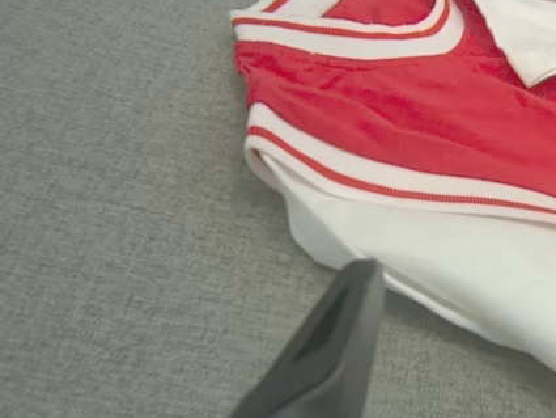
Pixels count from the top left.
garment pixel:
<535, 174>
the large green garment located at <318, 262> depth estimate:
not in view
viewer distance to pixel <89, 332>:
17.0 cm
